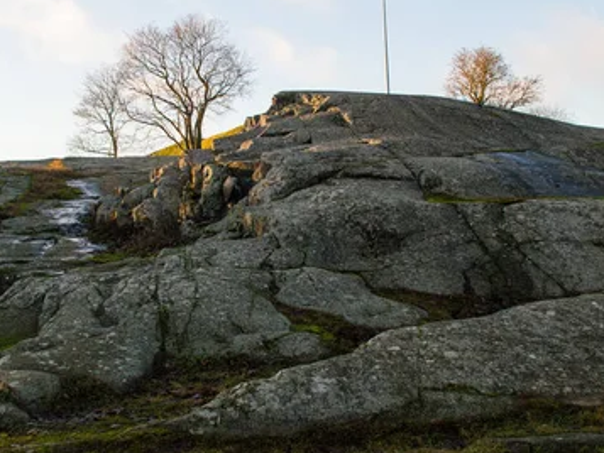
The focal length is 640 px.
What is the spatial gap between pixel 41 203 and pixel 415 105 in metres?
21.8

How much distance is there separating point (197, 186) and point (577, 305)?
17370mm

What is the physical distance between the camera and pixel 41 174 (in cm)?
4819

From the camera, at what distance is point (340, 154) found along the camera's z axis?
24.8 meters

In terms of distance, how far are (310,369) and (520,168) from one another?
16.9 m

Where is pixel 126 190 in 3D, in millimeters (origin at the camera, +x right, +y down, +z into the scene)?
(-9413, -1946, 33886)

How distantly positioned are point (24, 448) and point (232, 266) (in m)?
8.22

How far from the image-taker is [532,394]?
36.4ft

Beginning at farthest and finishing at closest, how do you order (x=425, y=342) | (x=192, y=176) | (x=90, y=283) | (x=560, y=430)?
(x=192, y=176)
(x=90, y=283)
(x=425, y=342)
(x=560, y=430)

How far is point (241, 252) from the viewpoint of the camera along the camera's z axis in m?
18.3

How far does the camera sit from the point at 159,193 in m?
28.8

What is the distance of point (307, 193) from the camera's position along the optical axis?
21362 millimetres

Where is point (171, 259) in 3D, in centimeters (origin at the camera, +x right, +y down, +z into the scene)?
(-369, 93, 1801)

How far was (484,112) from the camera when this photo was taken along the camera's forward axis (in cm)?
3669

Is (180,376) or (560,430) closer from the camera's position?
(560,430)

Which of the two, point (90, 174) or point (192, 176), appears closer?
point (192, 176)

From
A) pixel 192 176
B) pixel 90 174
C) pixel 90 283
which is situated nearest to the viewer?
pixel 90 283

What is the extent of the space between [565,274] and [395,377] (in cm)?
848

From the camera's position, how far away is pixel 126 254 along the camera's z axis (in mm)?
24800

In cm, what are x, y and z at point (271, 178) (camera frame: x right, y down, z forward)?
(-112, -175, 2331)

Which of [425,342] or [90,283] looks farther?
[90,283]

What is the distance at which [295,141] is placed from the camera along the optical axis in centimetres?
3084

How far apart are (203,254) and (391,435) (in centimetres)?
943
